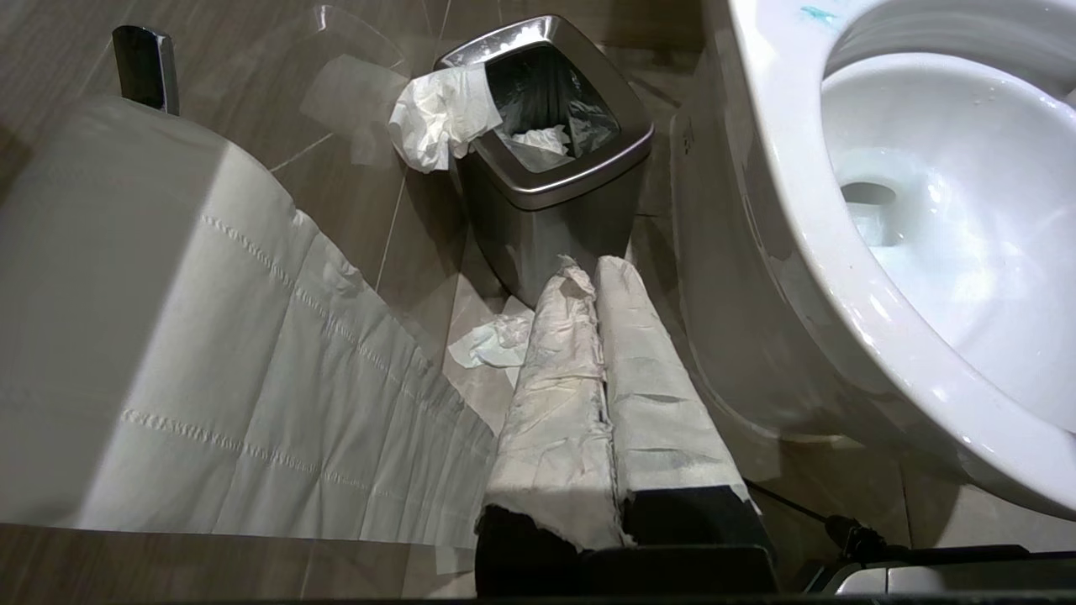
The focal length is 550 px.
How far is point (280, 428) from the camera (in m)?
0.180
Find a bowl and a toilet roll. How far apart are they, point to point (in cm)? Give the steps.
Bowl: pixel (925, 252), depth ~ 55.0 cm
Toilet roll: pixel (125, 295), depth ~ 13.0 cm
Gap in the image plane ~ 49.0 cm
Depth gap = 55.0 - 13.0 = 42.0 cm
Distance = sqrt(gap in the image plane**2 + depth gap**2) = sqrt(49.0**2 + 42.0**2) = 64.5 cm
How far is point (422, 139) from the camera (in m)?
0.535
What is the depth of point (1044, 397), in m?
0.426
